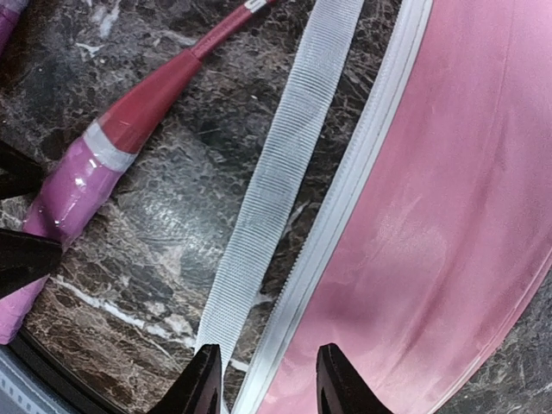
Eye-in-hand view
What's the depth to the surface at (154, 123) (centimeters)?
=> 10.1
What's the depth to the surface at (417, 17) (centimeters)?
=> 9.7
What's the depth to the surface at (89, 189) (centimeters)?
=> 10.1
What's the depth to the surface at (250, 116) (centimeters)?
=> 11.2
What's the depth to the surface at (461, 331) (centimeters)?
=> 11.9
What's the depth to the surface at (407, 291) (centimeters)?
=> 11.6
